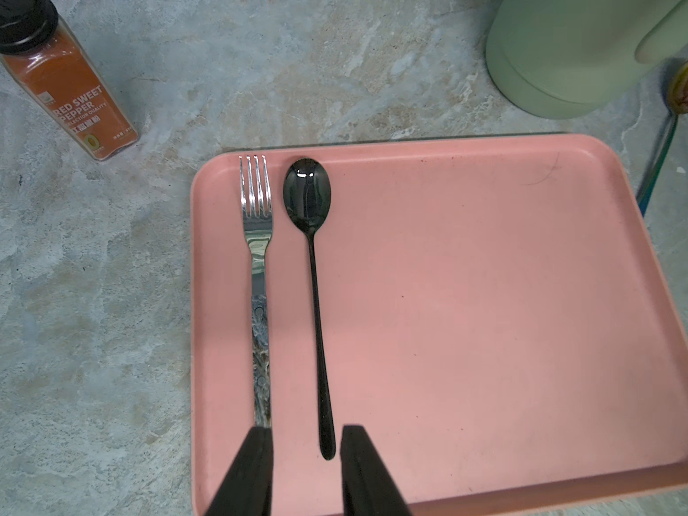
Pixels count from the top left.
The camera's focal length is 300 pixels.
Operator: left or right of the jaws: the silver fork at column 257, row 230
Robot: left
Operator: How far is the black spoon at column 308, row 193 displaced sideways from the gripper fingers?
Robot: right: 0.001 m
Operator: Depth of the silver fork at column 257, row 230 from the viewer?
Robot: 0.242 m
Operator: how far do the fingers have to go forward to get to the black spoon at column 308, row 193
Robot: 0.174 m
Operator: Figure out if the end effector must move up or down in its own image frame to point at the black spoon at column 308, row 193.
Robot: up
